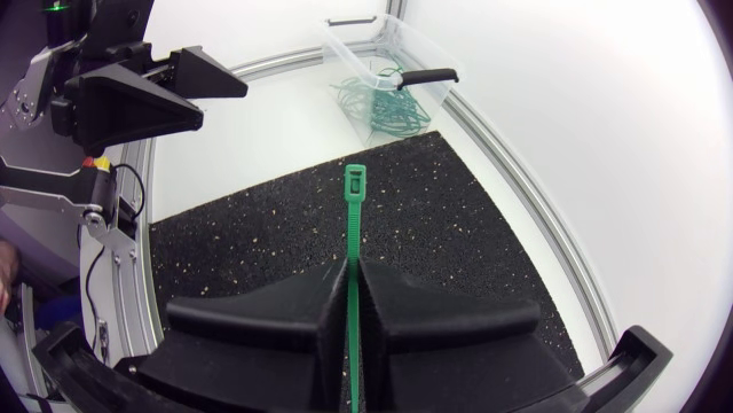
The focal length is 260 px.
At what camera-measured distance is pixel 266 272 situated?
0.335 meters

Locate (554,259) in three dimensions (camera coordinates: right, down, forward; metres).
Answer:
(0.387, 0.129, 0.386)

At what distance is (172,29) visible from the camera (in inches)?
15.84

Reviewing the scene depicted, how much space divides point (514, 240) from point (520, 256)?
0.101 feet

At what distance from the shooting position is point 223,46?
514 millimetres

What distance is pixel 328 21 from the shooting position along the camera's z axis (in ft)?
1.509

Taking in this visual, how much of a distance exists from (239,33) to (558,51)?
0.685 m

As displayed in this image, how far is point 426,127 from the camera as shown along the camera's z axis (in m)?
0.499

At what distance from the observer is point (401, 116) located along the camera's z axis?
0.476 meters

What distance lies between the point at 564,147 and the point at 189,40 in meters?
0.836

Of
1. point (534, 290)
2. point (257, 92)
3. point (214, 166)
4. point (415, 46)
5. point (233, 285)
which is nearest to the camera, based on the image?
point (233, 285)

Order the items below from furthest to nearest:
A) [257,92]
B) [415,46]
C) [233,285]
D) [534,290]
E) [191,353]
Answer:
1. [257,92]
2. [415,46]
3. [534,290]
4. [233,285]
5. [191,353]

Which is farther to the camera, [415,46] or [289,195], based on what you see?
[415,46]

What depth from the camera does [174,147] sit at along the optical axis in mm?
459

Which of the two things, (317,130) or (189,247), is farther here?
(317,130)

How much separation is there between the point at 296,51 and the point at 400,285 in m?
0.707

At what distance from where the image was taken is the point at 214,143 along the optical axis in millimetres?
467

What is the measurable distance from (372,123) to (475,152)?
0.241m

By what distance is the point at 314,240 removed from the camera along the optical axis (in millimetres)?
367

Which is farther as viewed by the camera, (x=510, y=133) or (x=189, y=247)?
(x=510, y=133)

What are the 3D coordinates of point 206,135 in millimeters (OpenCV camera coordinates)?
(-315, -122, 478)

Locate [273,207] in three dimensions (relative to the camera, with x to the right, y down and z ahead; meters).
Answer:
(-0.128, 0.021, 0.390)

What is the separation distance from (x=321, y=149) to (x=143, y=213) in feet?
1.155
